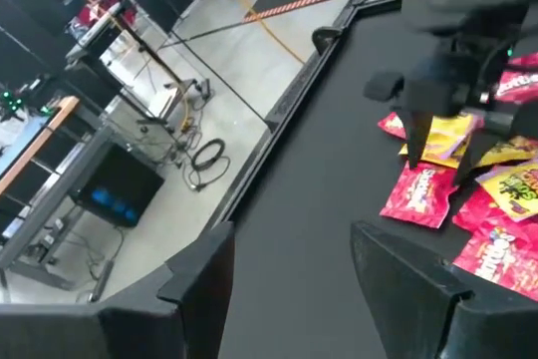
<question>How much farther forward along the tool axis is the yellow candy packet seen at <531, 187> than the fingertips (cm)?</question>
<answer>The along-axis distance from the fingertips to the yellow candy packet seen at <531, 187> works out to 18.9cm.</answer>
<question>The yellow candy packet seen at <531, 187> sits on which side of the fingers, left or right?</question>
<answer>For alignment with the yellow candy packet seen at <531, 187>, the direction of travel is right.</answer>
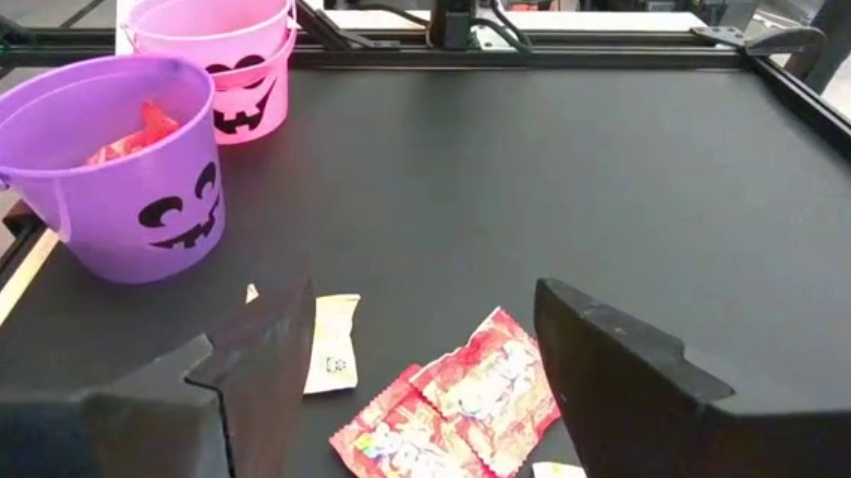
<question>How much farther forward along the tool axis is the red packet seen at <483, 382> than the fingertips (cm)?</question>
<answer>The along-axis distance from the fingertips to the red packet seen at <483, 382> works out to 13.2cm.</answer>
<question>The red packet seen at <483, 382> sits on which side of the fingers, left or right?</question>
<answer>For alignment with the red packet seen at <483, 382>, the direction of travel is right.</answer>
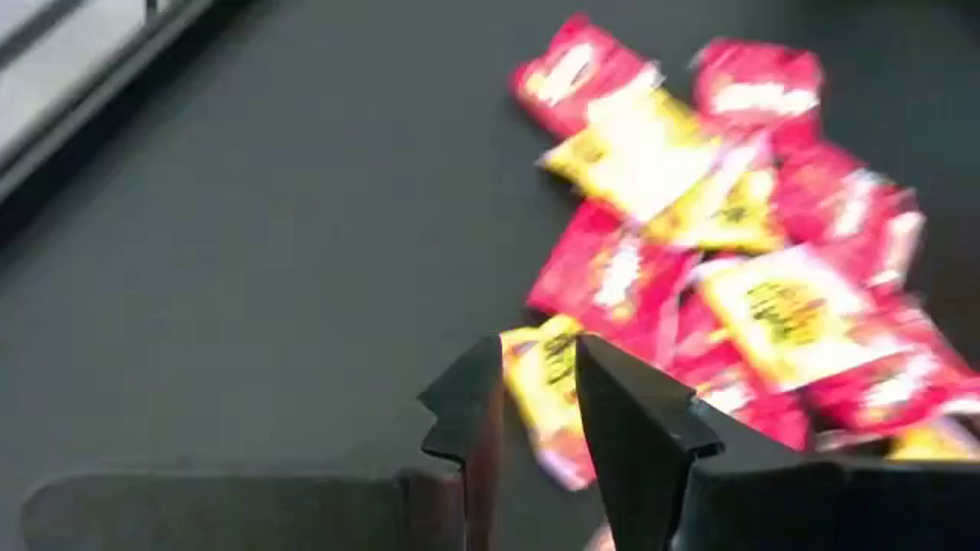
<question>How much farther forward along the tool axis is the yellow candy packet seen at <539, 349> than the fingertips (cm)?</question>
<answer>The along-axis distance from the fingertips to the yellow candy packet seen at <539, 349> works out to 11.1cm.</answer>
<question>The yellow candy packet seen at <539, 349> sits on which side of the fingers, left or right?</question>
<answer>For alignment with the yellow candy packet seen at <539, 349>, the direction of travel is right.</answer>
